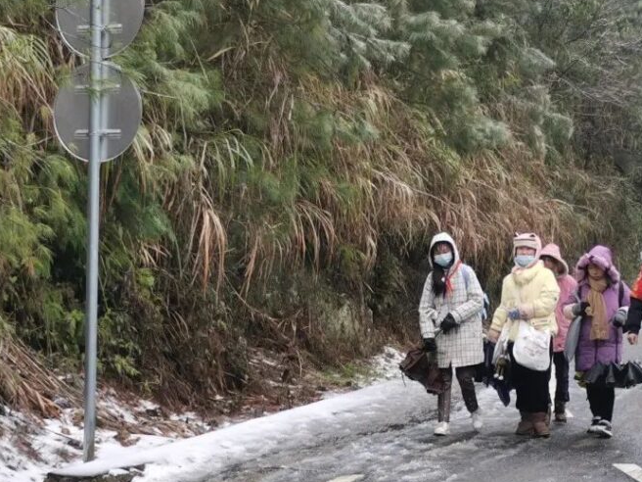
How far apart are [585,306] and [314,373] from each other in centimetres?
392

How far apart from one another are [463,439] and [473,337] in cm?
91

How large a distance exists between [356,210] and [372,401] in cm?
283

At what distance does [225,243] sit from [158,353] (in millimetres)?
1197

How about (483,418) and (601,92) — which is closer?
(483,418)

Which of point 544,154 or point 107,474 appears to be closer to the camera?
point 107,474

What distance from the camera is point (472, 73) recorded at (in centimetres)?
1828

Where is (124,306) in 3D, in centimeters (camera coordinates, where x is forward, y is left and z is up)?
(985, 177, -59)

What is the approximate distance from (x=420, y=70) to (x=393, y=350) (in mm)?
4048

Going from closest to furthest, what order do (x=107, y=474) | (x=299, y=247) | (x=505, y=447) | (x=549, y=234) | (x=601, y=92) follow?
(x=107, y=474)
(x=505, y=447)
(x=299, y=247)
(x=549, y=234)
(x=601, y=92)

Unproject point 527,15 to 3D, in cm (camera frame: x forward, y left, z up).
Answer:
(2170, -417, 454)

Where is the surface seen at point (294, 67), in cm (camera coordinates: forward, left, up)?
(1172, 29, 187)

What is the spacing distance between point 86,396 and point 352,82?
756 centimetres

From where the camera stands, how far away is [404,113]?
48.9ft

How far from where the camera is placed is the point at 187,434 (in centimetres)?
906

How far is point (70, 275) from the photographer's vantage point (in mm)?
9412

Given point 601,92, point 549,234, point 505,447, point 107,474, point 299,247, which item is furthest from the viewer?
point 601,92

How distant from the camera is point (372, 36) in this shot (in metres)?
12.9

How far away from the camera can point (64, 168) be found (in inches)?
289

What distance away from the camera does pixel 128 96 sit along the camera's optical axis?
23.1ft

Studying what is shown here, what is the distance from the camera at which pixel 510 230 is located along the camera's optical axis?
16410mm

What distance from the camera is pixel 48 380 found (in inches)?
337

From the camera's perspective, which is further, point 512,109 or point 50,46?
point 512,109
